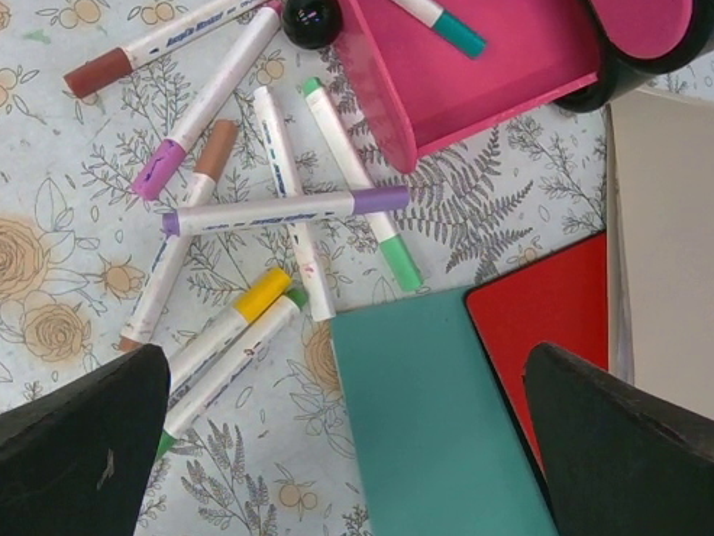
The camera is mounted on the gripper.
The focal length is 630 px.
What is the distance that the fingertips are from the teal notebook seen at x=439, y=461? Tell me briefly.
The fingertips are 20.7 cm from the teal notebook seen at x=439, y=461.
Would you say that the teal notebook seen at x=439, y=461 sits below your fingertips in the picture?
Yes.
